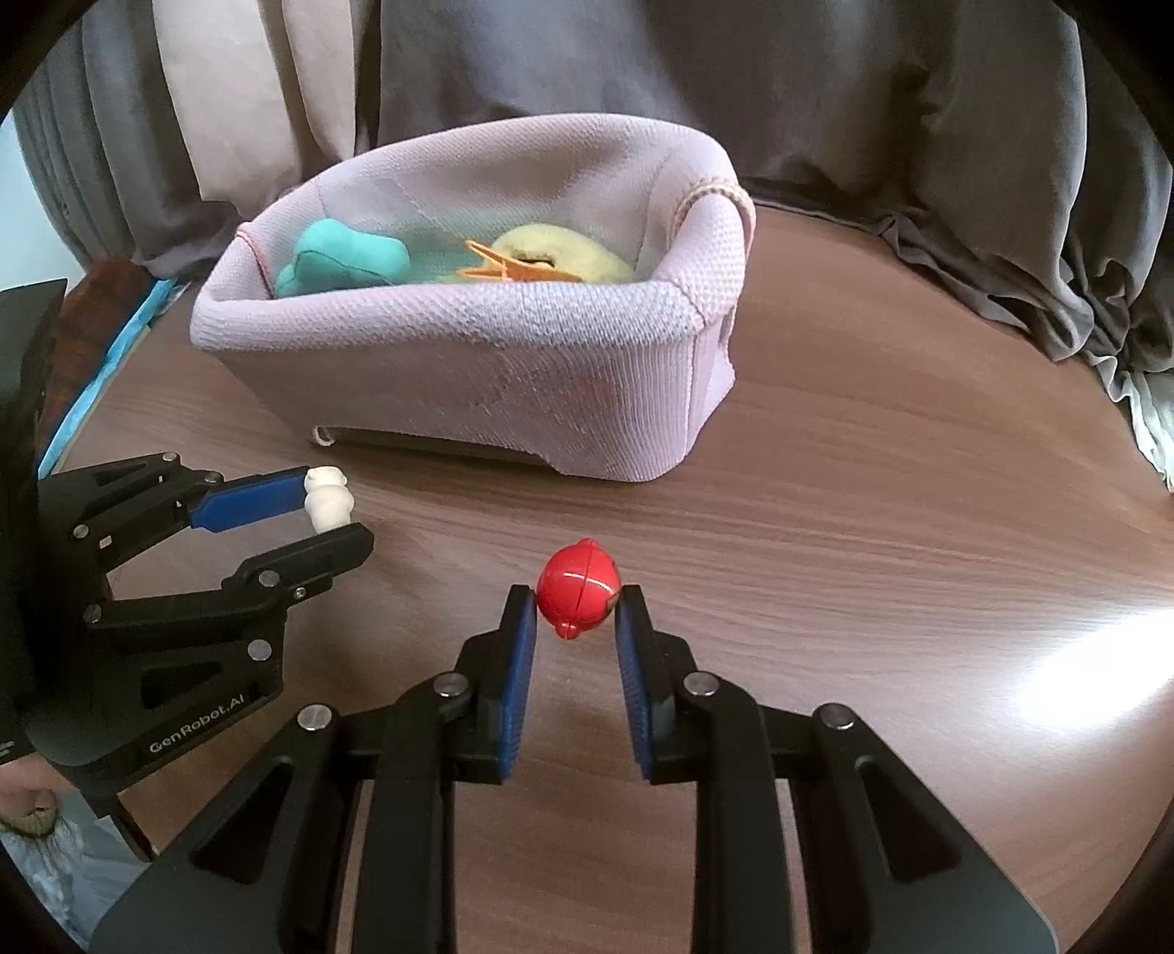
| the teal plush near (344,257) distance from lens (inches) | 6 |
| the small red toy near (577,587) - width (inches) | 1 |
| nearer to lens (the small red toy near (577,587) / the yellow plush duck near (565,253)) | small red toy |
| distant one of the cream figurine near (329,501), the basket near (478,344) | cream figurine |
